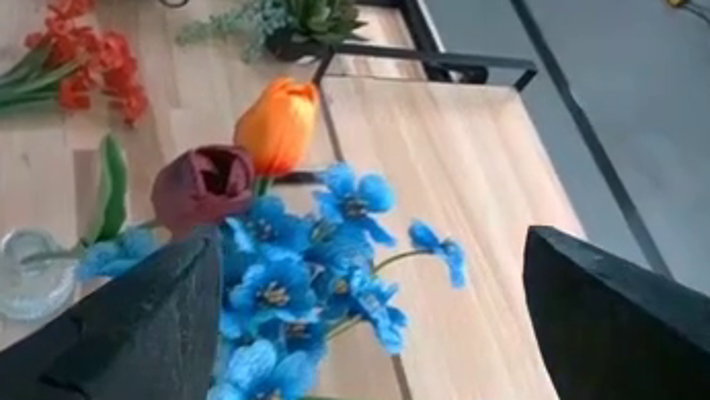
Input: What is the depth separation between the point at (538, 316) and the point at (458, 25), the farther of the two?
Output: The gap is 227 cm.
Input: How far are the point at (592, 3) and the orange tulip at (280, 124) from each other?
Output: Roughly 288 cm.
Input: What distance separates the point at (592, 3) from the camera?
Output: I'd estimate 283 cm.
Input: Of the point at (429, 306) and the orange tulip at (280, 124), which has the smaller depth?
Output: Pretty sure it's the orange tulip at (280, 124).
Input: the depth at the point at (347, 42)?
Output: Depth: 73 cm.
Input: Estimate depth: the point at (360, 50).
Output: About 66 cm.
